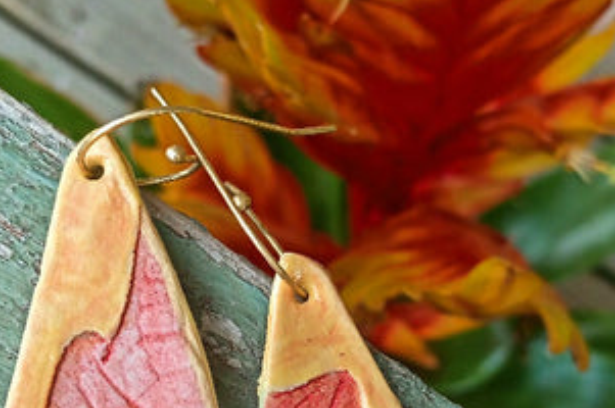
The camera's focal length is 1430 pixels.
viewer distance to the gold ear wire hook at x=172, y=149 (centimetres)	12.7
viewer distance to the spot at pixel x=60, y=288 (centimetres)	12.5
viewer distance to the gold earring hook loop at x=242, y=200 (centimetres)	12.9
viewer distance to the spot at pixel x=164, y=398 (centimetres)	12.5
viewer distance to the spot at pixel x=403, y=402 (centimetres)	13.1
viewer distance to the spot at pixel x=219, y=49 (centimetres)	14.1
